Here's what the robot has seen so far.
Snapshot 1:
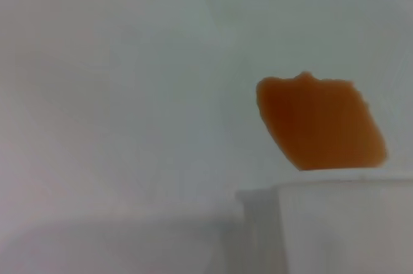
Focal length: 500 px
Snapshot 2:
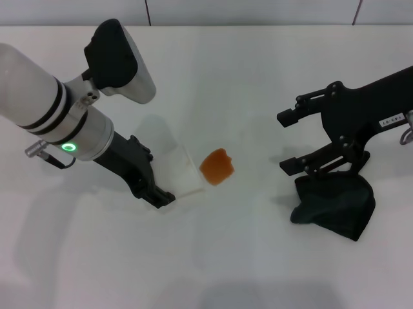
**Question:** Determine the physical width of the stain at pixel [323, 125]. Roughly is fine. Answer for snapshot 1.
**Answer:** 51 mm

